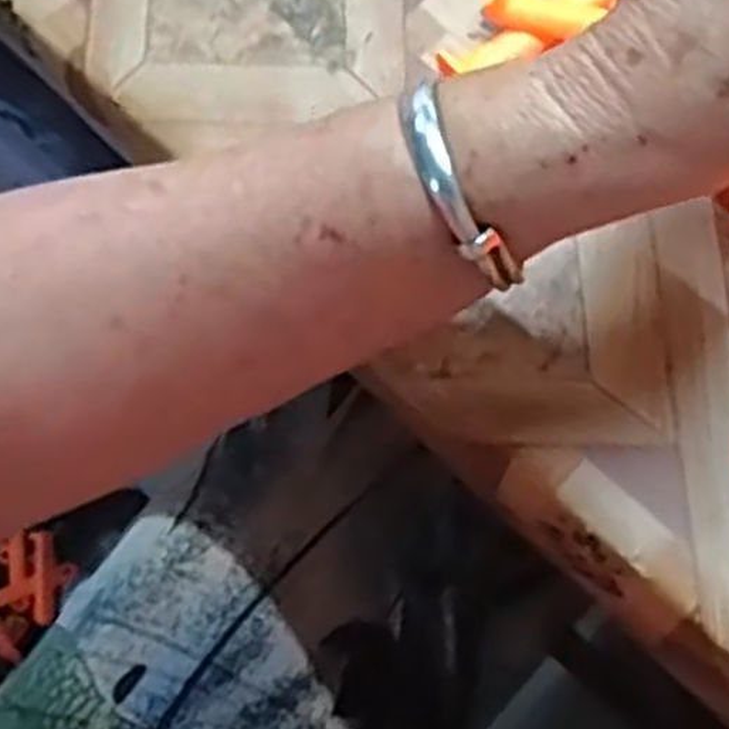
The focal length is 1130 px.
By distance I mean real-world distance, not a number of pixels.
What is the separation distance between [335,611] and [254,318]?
23.5 cm

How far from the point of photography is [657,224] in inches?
13.35

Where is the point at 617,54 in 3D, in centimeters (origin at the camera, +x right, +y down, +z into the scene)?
(5.5, -6.8, 23.8)

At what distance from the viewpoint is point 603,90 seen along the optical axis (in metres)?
0.24

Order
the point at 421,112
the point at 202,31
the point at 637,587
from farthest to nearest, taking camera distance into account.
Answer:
1. the point at 202,31
2. the point at 637,587
3. the point at 421,112

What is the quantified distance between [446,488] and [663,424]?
0.616 ft

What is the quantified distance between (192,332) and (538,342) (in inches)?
4.26

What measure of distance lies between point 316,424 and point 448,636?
0.11m

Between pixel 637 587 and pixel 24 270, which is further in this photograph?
pixel 637 587

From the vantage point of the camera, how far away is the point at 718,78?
9.04 inches

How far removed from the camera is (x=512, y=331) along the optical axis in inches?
13.12

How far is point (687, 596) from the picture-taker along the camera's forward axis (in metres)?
0.30

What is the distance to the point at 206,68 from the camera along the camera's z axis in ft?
1.24

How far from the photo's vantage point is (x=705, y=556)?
0.30 metres

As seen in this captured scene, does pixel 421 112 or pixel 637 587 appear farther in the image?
pixel 637 587

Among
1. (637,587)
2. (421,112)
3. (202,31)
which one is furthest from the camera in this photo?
(202,31)

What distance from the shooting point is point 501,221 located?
9.94 inches

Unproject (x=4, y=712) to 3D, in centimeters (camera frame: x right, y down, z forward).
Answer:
(-13.9, 13.6, 48.4)

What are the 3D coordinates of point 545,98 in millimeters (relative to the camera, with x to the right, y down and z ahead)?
(40, -59, 245)

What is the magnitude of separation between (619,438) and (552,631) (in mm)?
694

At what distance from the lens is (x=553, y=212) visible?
25.1 centimetres
